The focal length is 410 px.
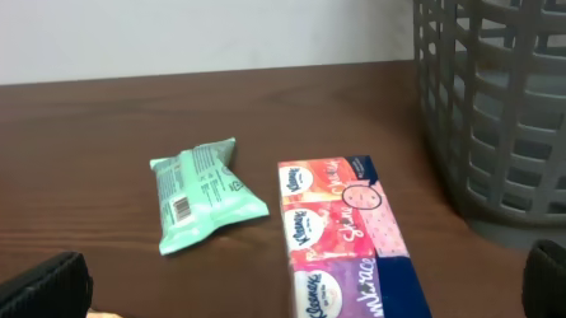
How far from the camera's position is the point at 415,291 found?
0.733ft

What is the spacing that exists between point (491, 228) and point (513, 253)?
0.023m

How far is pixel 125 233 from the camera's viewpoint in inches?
13.84

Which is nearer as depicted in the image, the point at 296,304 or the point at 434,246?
the point at 296,304

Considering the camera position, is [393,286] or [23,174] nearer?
[393,286]

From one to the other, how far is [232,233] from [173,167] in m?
0.086

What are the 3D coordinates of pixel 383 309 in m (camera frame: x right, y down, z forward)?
(0.051, 0.076, 0.214)

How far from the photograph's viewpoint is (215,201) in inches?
13.05

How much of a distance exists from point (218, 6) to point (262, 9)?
62 mm

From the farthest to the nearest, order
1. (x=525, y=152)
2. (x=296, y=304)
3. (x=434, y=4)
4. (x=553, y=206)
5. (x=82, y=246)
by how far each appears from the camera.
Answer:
(x=82, y=246) → (x=434, y=4) → (x=553, y=206) → (x=525, y=152) → (x=296, y=304)

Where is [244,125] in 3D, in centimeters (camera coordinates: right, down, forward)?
(-4.5, -4.0, 48.5)

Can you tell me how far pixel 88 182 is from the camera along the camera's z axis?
41.4 cm

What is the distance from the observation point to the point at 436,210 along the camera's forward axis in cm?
35.0

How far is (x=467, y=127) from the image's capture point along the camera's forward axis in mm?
274

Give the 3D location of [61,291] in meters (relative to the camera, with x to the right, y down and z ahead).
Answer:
(-0.046, 0.027, 0.087)

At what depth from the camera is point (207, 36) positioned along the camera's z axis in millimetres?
588

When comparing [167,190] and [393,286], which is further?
[167,190]

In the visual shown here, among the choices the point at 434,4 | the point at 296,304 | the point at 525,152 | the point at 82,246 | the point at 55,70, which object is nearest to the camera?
the point at 296,304

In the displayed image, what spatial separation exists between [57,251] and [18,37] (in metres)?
0.410

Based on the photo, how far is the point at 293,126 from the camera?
47.5cm

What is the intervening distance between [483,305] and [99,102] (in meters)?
0.509

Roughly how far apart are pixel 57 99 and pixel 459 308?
55.6cm

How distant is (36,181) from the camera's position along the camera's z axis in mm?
422
